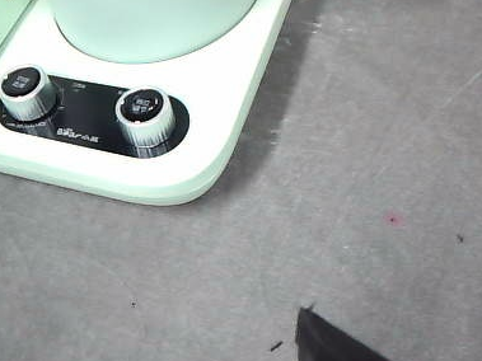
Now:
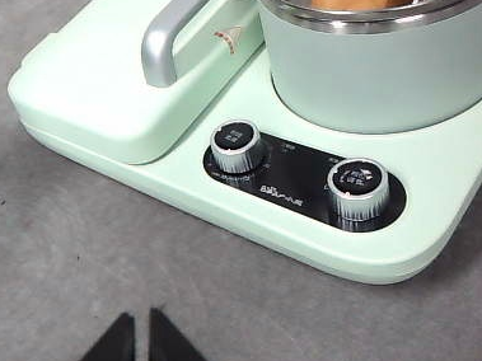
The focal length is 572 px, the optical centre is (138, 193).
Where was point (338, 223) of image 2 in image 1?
[134, 152]
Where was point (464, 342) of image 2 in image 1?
[259, 241]
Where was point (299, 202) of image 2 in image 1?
[95, 139]
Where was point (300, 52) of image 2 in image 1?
out of view
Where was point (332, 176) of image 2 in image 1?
[120, 107]
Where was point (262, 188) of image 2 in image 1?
[59, 131]
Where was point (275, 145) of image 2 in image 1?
[65, 86]
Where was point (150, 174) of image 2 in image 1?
out of view
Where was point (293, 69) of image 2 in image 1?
[67, 5]
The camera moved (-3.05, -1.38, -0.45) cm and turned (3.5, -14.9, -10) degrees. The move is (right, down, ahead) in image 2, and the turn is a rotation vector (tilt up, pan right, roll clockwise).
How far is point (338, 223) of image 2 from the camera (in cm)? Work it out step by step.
Match in image 1: (134, 152)
Lens distortion: small
Corrected for the turn = (134, 152) rotated by (-3.5, 14.9, 10) degrees = (289, 199)
Parallax in x = 289 − 338 = -49 px
Pixels from centre = 289 − 138 = 151 px
Depth = (focal length × move right − pixels from centre × move ahead) ÷ parallax = (572 × (-3.05) − 151 × (-0.45)) ÷ (-49) = (-1744.6 − (-67.95)) ÷ (-49) = -1676.65 ÷ (-49) = 34.2 cm
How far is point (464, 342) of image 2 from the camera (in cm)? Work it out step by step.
Match in image 1: (259, 241)
Lens distortion: small
Corrected for the turn = (259, 241) rotated by (-3.5, 14.9, 10) degrees = (414, 319)
Parallax in x = 414 − 464 = -50 px
Pixels from centre = 414 − 138 = 276 px
Depth = (focal length × move right − pixels from centre × move ahead) ÷ parallax = (572 × (-3.05) − 276 × (-0.45)) ÷ (-50) = (-1744.6 − (-124.2)) ÷ (-50) = -1620.4 ÷ (-50) = 32.4 cm
